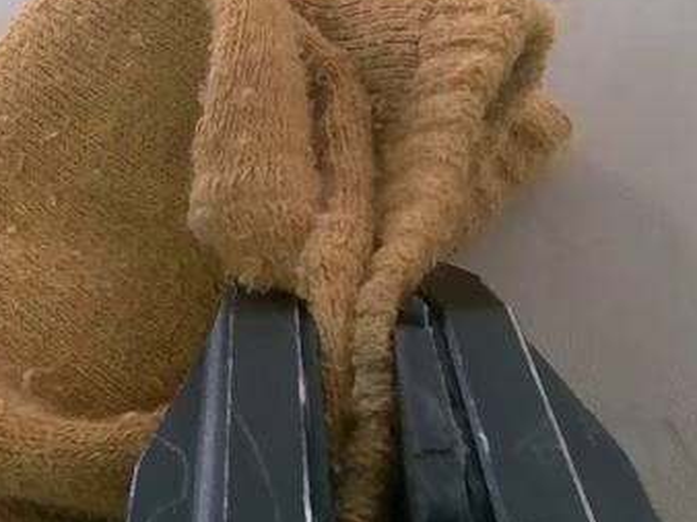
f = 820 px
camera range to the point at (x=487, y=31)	8.9 centimeters.
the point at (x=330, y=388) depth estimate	7.4 centimeters.
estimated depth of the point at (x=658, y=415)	9.0 centimeters.
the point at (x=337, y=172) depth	8.9 centimeters.
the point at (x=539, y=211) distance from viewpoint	9.6 centimeters.
